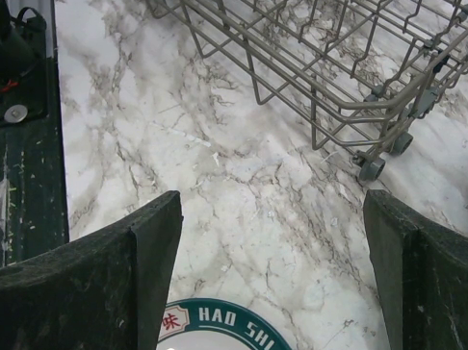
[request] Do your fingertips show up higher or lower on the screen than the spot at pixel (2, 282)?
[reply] Higher
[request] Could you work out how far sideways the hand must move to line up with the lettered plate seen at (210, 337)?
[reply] Left: 6.5 cm
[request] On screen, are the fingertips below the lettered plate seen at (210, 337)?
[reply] No
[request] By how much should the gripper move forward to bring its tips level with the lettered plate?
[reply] Approximately 0.5 cm
